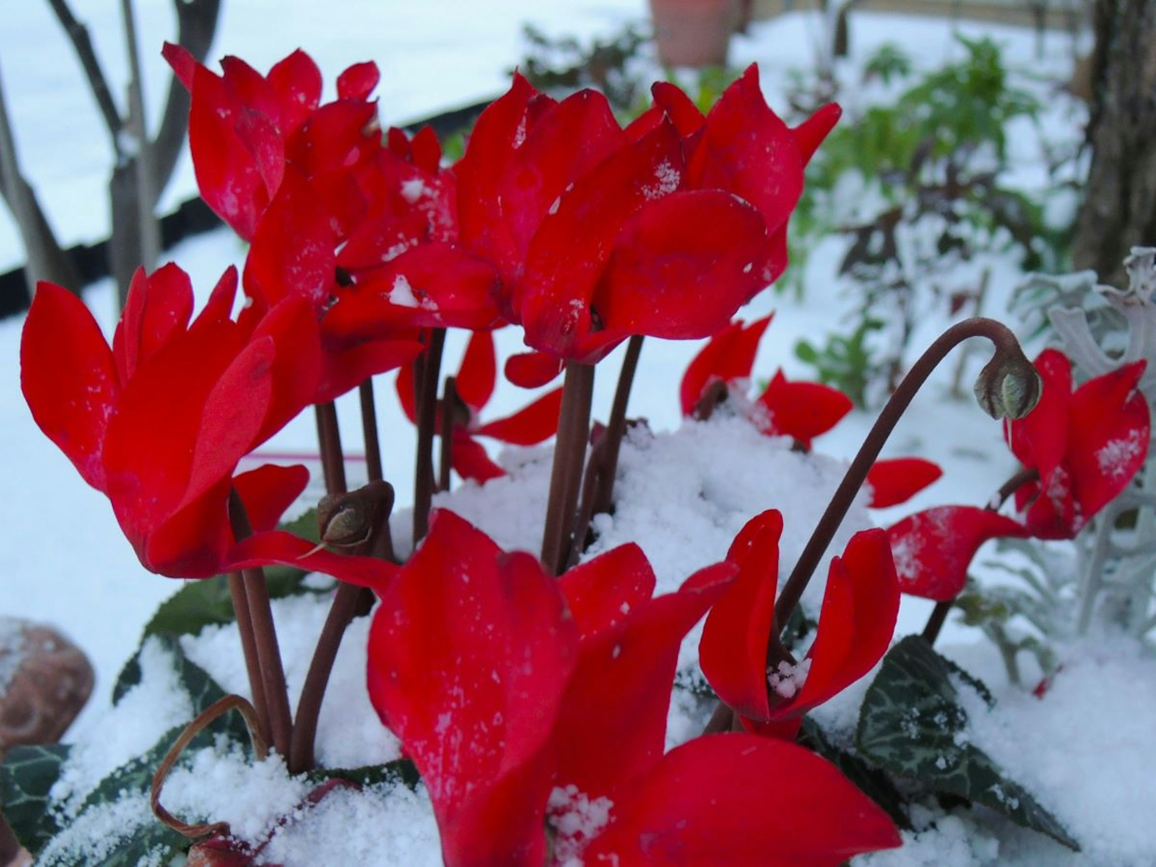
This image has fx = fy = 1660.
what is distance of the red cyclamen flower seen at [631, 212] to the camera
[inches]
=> 9 in
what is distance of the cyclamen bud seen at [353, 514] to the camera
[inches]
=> 9 in
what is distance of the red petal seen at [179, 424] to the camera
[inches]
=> 9 in
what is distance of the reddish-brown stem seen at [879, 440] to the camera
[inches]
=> 9 in
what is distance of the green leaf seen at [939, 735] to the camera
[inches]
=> 11 in
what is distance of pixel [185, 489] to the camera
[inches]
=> 9 in
